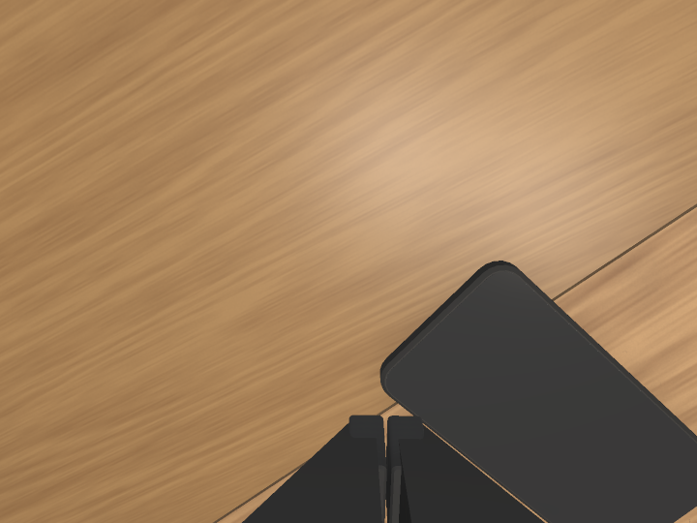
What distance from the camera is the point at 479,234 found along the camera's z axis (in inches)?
7.44

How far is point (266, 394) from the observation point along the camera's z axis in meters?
0.211

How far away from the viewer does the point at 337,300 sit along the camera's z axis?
0.197 metres

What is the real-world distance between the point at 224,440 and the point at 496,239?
139 mm

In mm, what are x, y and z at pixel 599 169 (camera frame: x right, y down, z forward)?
(89, -33, 181)

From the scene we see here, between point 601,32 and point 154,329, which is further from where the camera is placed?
point 154,329

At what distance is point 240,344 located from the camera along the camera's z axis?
20.4cm

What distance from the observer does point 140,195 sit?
0.606ft

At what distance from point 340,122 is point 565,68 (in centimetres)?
7.7

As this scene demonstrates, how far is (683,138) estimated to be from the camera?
0.583ft

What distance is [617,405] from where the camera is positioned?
0.200m

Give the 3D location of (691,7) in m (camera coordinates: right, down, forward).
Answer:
(0.110, -0.081, 0.165)

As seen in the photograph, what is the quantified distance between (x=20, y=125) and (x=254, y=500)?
0.175 m

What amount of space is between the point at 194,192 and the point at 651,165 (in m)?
0.162

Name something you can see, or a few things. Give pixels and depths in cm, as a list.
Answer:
- phone [543, 406]: 20.0 cm

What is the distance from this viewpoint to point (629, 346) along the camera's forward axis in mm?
201

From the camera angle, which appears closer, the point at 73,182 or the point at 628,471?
the point at 73,182
